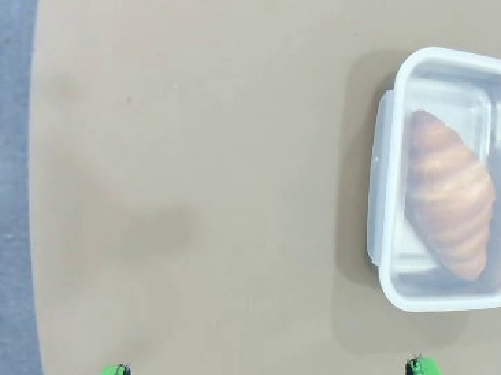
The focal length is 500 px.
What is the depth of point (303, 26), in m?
0.363
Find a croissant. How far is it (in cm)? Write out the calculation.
Position in the image: (452, 192)
Edge pixels: (450, 127), (450, 271)
Span in pixels = 271 - 127 = 144 px
Physical span ≈ 12.7 cm
Distance = focal length * physical span / span in pixels = 500 * 12.7 / 144 = 44.1 cm
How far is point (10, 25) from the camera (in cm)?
107.6
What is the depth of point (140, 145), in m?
0.357
